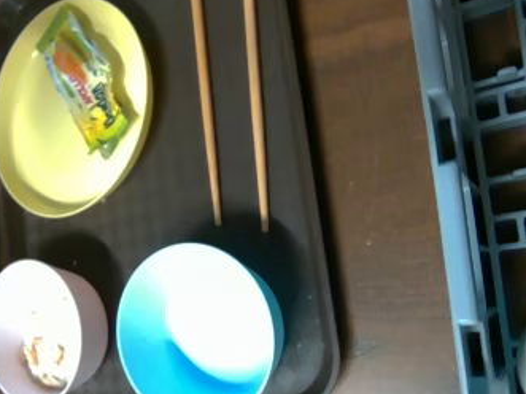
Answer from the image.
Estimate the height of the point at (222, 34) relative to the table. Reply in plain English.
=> Its height is 0.0 centimetres.
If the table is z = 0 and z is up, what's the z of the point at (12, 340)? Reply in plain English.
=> Its height is 2.4 centimetres.
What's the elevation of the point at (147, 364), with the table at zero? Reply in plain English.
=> Its height is 3.2 centimetres.
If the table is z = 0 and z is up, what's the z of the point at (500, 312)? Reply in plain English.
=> It's 1.9 centimetres up.
